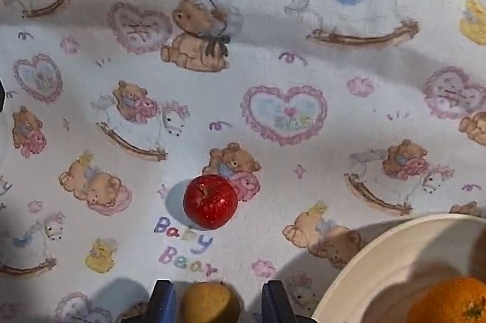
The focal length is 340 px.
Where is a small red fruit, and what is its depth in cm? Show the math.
Location: (211, 201)
Edges: (190, 181), (229, 220)
Size in pixels = sqrt((229 - 190)**2 + (220 - 181)**2) = 55 px
Physical size ~ 2.6 cm
Depth = focal length * physical size / size in pixels = 340 * 2.6 / 55 = 16.1 cm
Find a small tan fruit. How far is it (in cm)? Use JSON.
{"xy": [211, 307], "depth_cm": 12.2}
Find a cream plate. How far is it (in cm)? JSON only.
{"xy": [361, 256], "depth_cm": 12.6}
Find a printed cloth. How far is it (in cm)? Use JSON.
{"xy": [328, 54], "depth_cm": 11.2}
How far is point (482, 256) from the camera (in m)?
0.138
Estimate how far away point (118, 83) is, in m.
0.147
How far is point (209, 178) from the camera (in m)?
0.161
